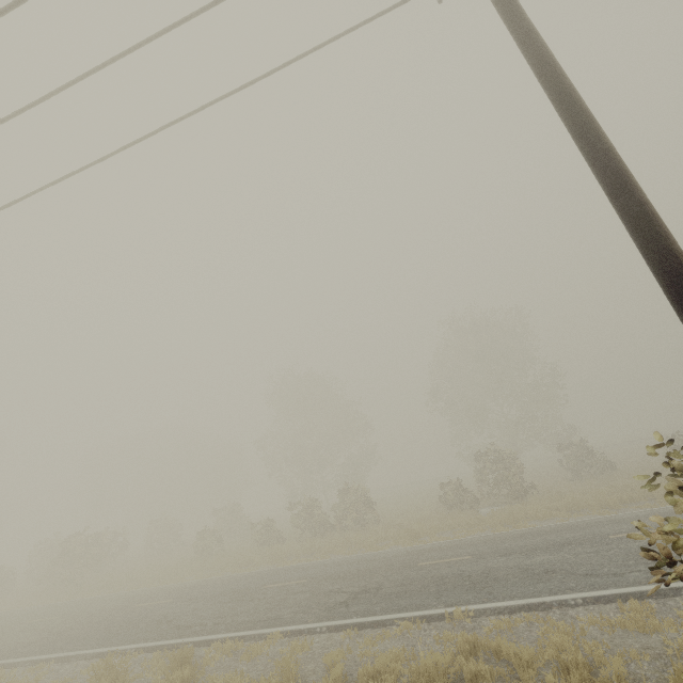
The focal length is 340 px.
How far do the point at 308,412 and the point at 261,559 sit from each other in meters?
21.5

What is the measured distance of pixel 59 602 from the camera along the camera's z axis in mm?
18828

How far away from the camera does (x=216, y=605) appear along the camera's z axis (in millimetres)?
11680

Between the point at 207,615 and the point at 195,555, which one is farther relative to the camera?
the point at 195,555

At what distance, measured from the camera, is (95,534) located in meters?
24.9

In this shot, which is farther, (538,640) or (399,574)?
(399,574)

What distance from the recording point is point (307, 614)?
9375 mm

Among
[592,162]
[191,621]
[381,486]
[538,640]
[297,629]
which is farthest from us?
[381,486]

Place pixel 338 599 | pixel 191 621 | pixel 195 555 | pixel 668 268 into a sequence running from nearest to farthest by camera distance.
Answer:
pixel 668 268, pixel 338 599, pixel 191 621, pixel 195 555

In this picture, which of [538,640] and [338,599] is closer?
[538,640]

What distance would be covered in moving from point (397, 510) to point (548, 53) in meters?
26.9

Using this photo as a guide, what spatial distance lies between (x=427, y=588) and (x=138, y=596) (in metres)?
14.3

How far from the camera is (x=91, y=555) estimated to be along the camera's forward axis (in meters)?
24.9

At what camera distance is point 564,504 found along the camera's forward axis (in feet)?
54.4

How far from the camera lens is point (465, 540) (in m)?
13.7

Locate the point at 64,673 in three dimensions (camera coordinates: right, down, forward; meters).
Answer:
(-7.55, 9.06, 9.30)

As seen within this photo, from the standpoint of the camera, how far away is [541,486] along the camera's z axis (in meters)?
22.3

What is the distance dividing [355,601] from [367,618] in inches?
48.1
